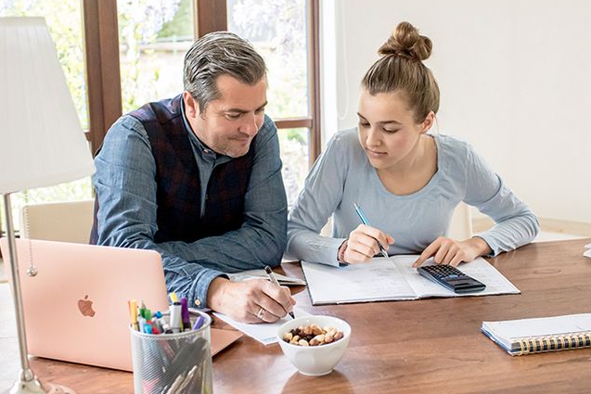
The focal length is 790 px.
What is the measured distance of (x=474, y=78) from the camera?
345cm

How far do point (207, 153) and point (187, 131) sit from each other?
68 millimetres

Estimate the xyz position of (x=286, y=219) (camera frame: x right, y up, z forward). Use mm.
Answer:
(-22, -55, 1954)

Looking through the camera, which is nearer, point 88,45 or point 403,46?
point 403,46

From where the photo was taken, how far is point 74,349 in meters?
1.36

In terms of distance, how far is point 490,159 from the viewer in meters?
3.52

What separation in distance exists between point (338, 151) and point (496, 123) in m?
1.66

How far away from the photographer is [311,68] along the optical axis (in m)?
3.47

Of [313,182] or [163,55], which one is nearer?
[313,182]

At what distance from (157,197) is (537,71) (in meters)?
2.21

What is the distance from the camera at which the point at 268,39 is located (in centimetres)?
339

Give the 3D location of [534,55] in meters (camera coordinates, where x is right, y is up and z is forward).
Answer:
(1.06, 0.63, 3.45)

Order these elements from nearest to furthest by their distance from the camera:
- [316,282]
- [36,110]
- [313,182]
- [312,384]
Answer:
[36,110] < [312,384] < [316,282] < [313,182]

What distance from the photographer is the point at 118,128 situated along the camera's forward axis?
1795 millimetres

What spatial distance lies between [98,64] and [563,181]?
2.06 metres

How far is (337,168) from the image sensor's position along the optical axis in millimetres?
2078

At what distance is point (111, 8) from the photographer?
3.15m

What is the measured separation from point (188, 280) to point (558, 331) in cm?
72

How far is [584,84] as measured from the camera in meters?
3.35

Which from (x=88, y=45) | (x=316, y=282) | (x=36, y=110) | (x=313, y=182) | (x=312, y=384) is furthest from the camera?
(x=88, y=45)

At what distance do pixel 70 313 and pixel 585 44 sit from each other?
2695 millimetres

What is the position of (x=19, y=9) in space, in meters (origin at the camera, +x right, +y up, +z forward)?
(-1.06, 0.72, 3.09)

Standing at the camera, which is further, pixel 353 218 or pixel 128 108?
pixel 128 108
